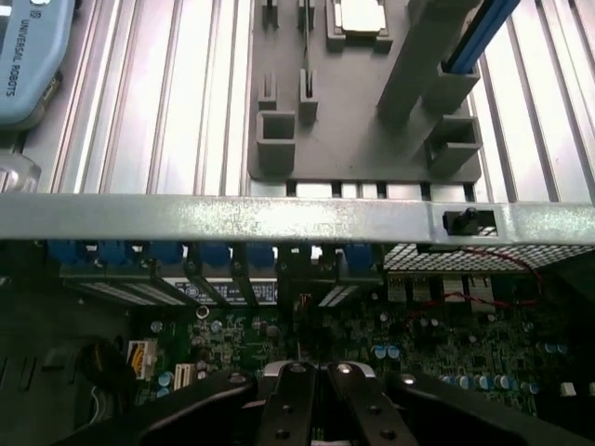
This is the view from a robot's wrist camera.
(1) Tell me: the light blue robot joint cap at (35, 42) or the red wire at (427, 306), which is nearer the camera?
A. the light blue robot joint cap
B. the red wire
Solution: B.
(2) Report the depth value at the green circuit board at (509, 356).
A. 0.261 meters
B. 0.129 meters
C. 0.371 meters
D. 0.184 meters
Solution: A.
